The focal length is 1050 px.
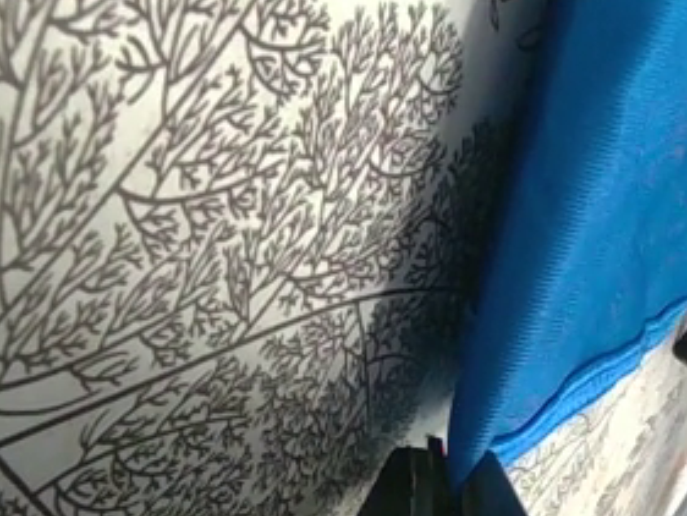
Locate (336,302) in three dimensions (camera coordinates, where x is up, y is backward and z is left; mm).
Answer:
(-5, -118, 0)

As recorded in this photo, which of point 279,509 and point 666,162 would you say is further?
point 666,162

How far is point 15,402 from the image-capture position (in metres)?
0.080

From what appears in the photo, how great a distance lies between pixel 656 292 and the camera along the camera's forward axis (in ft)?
0.717

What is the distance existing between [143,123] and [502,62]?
64 mm

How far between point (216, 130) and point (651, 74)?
0.075 metres

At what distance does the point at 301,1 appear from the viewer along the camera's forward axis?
9.1 cm

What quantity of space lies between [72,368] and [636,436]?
293 millimetres

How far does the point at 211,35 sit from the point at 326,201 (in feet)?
0.093

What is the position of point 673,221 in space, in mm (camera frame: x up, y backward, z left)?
(8, -212, -68)

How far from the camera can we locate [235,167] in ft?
0.303

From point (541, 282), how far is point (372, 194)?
0.034 m

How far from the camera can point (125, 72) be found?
7.7cm

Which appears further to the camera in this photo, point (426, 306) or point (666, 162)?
point (666, 162)

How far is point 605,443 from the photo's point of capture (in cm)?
30.1

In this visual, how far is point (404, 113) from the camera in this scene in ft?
0.378

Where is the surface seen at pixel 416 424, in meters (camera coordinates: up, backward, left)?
(-0.025, -0.155, -0.011)

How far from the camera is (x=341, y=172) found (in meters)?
0.108

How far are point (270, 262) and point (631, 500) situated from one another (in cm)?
33.7

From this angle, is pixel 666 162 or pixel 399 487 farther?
pixel 666 162

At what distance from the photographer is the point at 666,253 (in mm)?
217
